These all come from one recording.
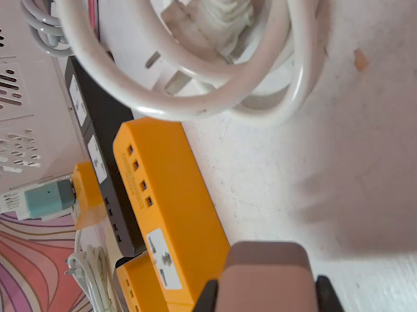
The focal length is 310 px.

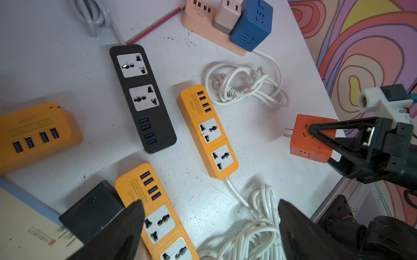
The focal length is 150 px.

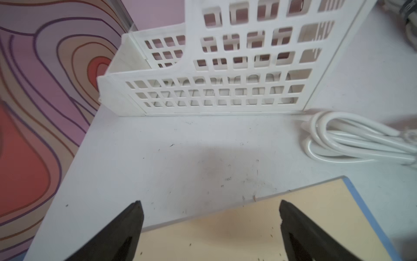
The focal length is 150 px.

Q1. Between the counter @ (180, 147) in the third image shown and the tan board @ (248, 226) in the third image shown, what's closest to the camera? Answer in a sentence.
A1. The tan board is the nearer one.

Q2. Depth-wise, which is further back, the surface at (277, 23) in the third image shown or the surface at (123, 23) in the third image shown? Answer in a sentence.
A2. The surface at (123, 23) in the third image shown, it's more distant.

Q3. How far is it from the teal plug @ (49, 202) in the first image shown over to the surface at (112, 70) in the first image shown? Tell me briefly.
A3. Approximately 352 millimeters.

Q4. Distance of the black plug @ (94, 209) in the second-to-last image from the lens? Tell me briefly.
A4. Approximately 177 millimeters.

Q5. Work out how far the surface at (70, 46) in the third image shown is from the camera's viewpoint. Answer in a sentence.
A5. The camera is 289 millimeters from the surface at (70, 46) in the third image shown.

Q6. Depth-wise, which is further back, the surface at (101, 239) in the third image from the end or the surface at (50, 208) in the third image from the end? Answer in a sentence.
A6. The surface at (101, 239) in the third image from the end is deeper.

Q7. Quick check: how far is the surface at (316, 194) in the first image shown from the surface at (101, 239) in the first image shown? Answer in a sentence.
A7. It comes to 459 millimeters.

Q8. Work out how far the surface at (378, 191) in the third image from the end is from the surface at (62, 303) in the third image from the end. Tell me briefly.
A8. roughly 814 millimeters

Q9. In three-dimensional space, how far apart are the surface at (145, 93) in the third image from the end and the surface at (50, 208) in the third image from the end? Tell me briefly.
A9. Approximately 360 millimeters.

